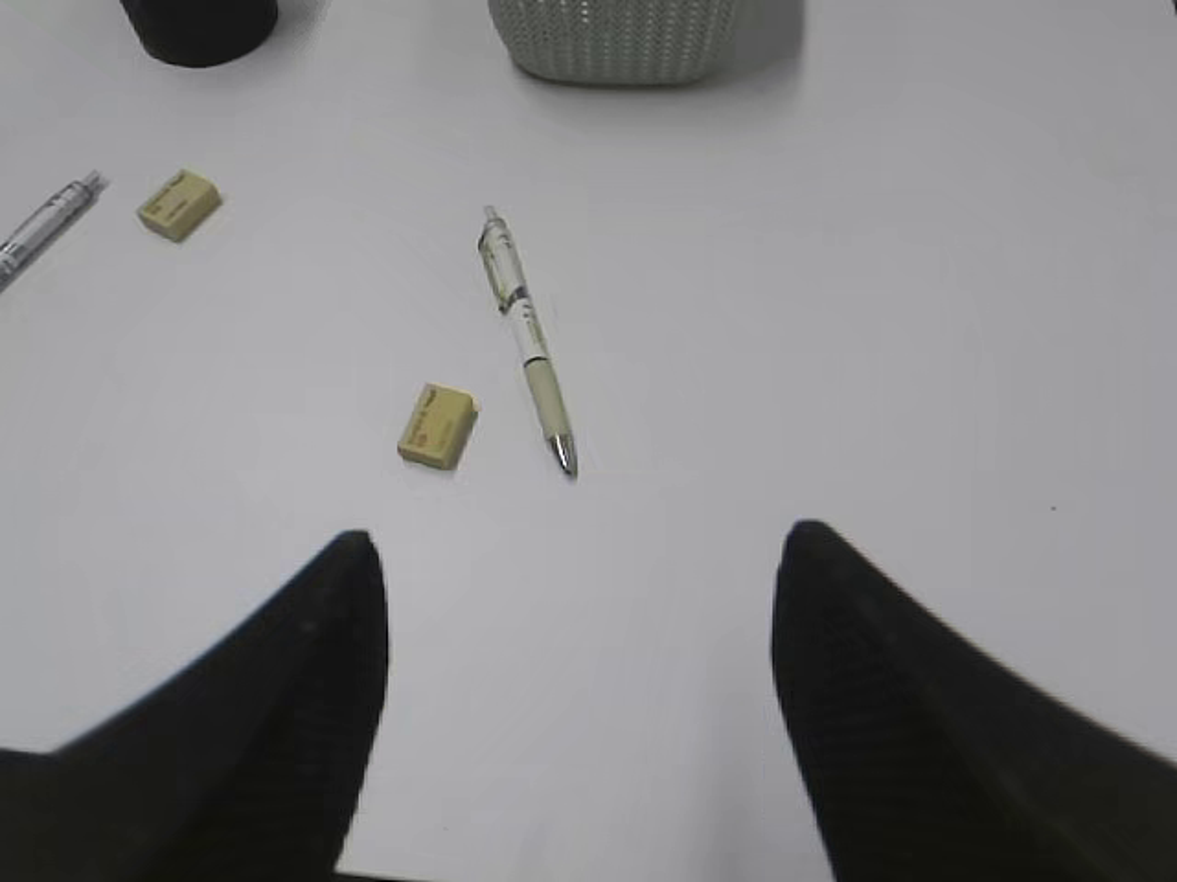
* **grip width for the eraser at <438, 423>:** 2.5 cm
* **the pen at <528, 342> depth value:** 39.5 cm
